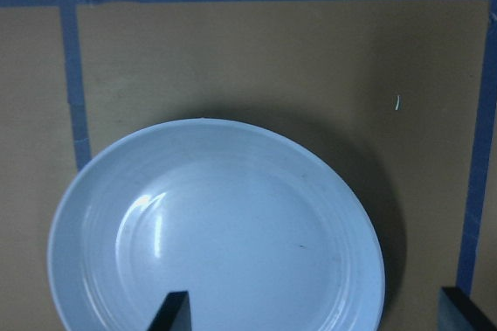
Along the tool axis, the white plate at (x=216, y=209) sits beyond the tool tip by four inches.
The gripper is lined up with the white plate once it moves two inches to the left and zero inches up.
